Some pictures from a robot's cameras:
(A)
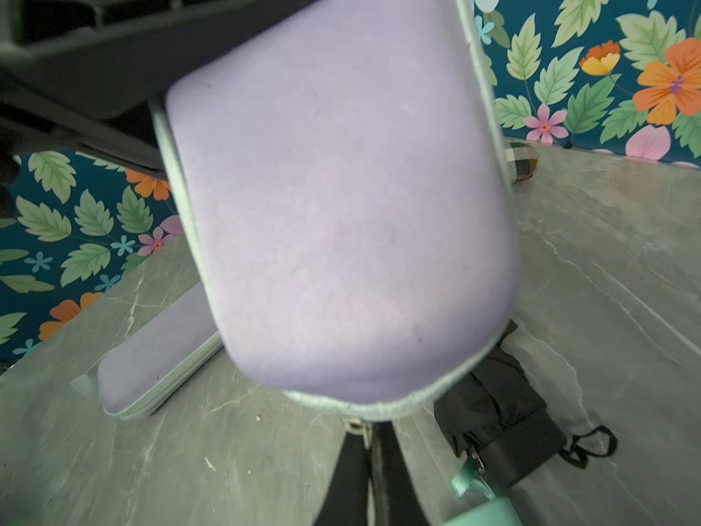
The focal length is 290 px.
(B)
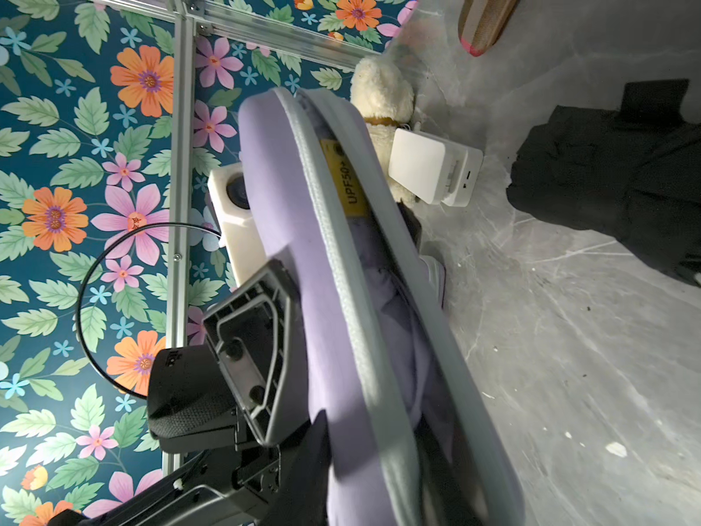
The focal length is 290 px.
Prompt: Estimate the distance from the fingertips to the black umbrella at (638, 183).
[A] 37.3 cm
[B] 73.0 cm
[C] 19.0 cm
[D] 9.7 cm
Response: C

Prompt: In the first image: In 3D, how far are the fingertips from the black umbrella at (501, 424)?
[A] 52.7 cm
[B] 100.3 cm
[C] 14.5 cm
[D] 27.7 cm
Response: C

